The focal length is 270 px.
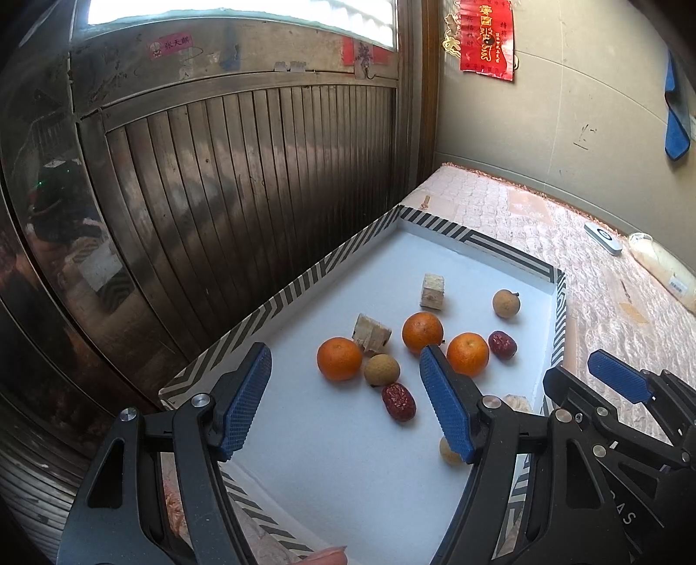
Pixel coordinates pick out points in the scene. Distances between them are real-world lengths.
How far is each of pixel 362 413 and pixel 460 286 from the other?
167mm

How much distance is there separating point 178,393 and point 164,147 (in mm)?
207

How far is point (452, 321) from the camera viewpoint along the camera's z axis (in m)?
0.227

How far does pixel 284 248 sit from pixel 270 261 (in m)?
0.032

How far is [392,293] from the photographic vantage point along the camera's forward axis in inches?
10.09

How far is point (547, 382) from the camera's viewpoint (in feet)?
0.362

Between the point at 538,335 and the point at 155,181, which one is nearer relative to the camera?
the point at 155,181

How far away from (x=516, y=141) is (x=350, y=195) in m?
0.556

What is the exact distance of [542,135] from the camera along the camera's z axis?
0.522 meters

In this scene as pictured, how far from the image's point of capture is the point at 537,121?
1.662ft

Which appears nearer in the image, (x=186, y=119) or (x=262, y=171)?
(x=186, y=119)

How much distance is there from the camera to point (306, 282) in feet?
0.758

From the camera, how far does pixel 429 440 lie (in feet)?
0.497

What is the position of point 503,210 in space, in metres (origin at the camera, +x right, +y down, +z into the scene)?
(0.290, -0.133, 0.410)

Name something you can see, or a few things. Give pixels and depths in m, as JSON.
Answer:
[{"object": "white tray", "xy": [435, 252], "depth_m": 0.306}, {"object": "slatted metal door", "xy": [217, 195], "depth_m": 0.256}]

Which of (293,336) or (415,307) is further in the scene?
(415,307)

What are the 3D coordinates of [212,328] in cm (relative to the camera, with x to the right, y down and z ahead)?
(-16.6, 5.7, 30.6)

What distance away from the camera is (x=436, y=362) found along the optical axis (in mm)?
98
